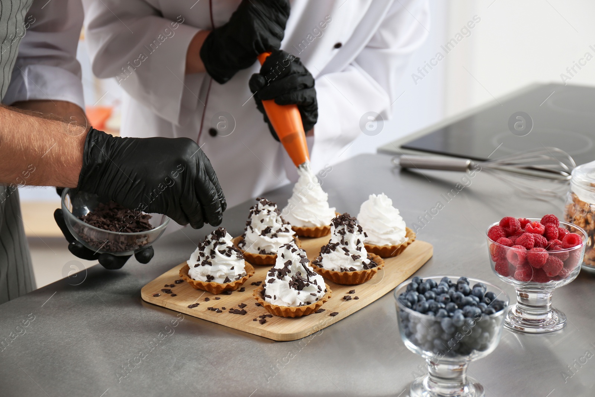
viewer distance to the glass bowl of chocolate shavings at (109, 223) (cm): 95.6
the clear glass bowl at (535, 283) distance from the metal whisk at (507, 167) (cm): 41.5
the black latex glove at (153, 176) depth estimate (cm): 90.4
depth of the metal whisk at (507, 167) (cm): 124.3
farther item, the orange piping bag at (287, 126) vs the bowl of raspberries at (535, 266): orange piping bag
